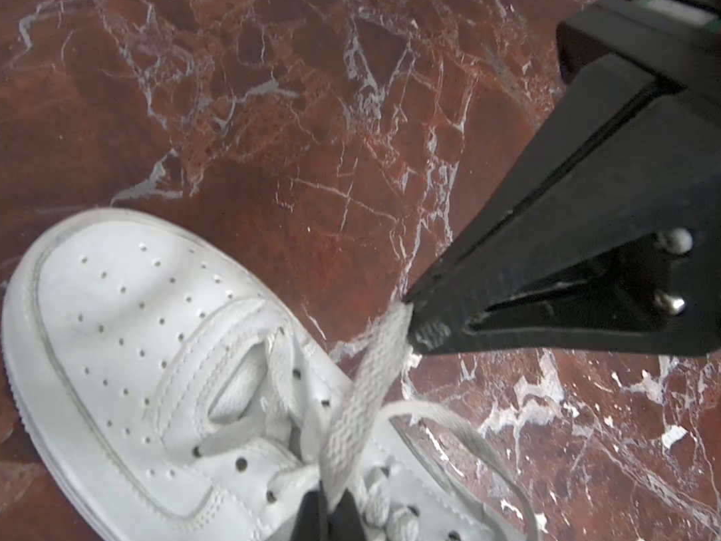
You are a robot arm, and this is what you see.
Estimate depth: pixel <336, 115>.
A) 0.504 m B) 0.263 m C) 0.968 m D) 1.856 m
B)
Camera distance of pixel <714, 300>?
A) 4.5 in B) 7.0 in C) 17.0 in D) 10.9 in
A)
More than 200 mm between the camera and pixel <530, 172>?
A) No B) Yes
A)
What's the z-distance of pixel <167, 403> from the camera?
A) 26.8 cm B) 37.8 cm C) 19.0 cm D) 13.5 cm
D)
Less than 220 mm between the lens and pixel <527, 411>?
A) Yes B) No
B)
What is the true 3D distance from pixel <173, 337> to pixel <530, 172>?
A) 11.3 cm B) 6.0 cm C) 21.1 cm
A)
